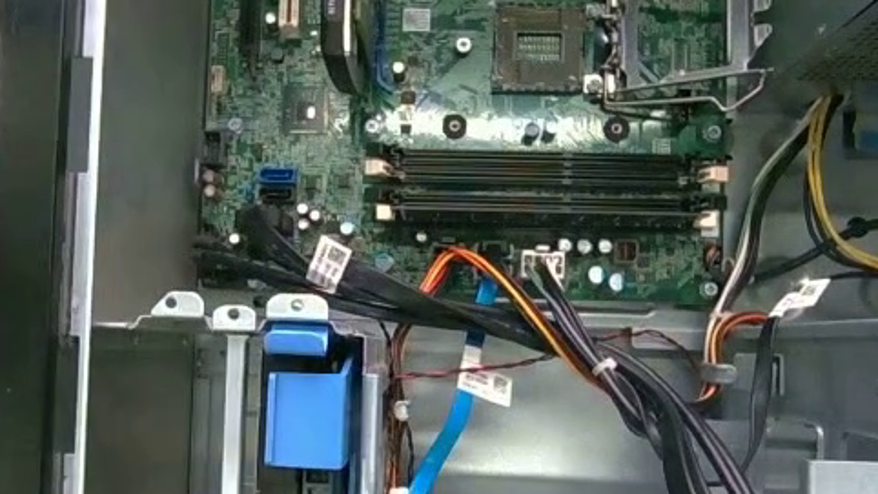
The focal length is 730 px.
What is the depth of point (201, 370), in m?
0.36
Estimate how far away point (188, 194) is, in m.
0.33
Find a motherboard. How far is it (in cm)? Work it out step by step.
Location: (485, 64)
Edge pixels: (209, 75), (735, 93)
Size in pixels = √((735 - 209)² + (93 - 75)²) = 526 px
Actual size ≈ 24.1 cm
Depth = focal length × actual size / size in pixels = 730 × 24.1 / 526 = 33.4 cm
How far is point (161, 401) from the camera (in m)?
0.32
